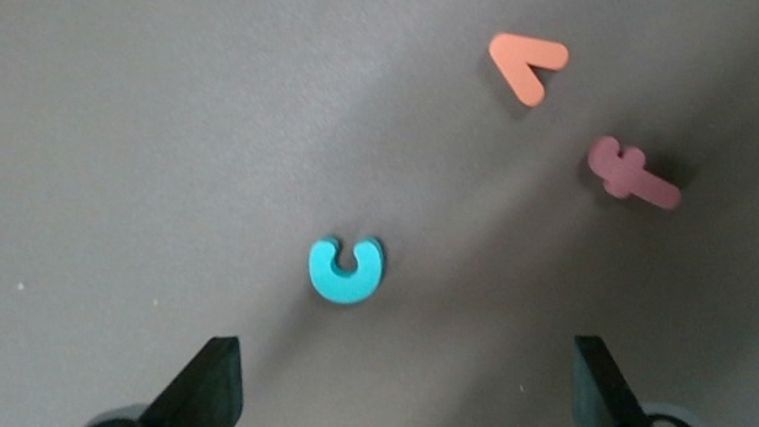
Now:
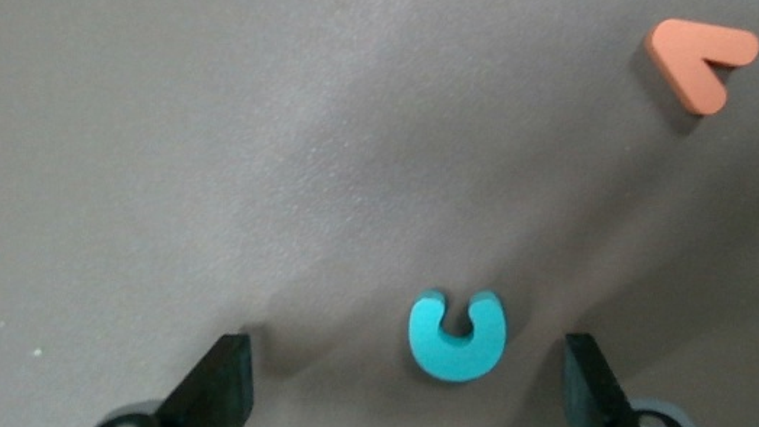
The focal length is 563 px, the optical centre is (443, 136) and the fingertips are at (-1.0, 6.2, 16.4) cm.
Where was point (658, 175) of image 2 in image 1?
[498, 151]
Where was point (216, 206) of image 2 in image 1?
[161, 172]
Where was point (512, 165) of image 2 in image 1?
[389, 143]
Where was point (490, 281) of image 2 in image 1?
[372, 228]
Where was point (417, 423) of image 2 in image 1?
[318, 335]
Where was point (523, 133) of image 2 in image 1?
[398, 118]
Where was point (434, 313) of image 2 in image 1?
[328, 253]
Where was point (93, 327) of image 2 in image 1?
[65, 267]
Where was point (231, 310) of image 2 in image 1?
[174, 253]
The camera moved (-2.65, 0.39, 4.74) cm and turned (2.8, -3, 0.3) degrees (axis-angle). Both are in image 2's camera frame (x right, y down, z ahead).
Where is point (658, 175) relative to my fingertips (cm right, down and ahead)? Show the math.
In image 1: (498, 151)
Lens distortion: small
With the camera's turn undone = (498, 151) rotated by (-2.8, 3, -0.3) degrees = (528, 178)
Disparity in x = 528 − 658 = -130 px
Pixels from centre = 528 − 443 = 85 px
Depth = (focal length × move right − pixels from centre × move ahead) ÷ disparity = (563 × (-2.65) − 85 × 4.74) ÷ (-130) = (-1491.95 − 402.9) ÷ (-130) = -1894.85 ÷ (-130) = 14.6 cm
Right of the camera = (x − centre x) × depth ÷ focal length = (658 − 443) × 14.6 ÷ 563 = 5.6 cm
Down from the camera = (y − centre y) × depth ÷ focal length = (175 − 136) × 14.6 ÷ 563 = 1.0 cm
From the fingertips = (right, down, depth) − fingertips = (5.6, 1.0, 14.6) − (-1.0, 6.2, 16.4) = (6.6, -5.2, -1.8) cm
Between the fingers? no
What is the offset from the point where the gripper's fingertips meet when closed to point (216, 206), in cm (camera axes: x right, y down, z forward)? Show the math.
In image 1: (161, 172)
Lens distortion: small, but the point shifts too little to triangulate reliably
Estimated depth ≈ 15.2 cm
Right of the camera = (x − centre x) × depth ÷ focal length = (216 − 443) × 15.2 ÷ 563 = -6.1 cm
Down from the camera = (y − centre y) × depth ÷ focal length = (206 − 136) × 15.2 ÷ 563 = 1.9 cm
From the fingertips = (right, down, depth) − fingertips = (-6.1, 1.9, 15.2) − (-1.0, 6.2, 16.4) = (-5.1, -4.3, -1.2) cm
Between the fingers? no
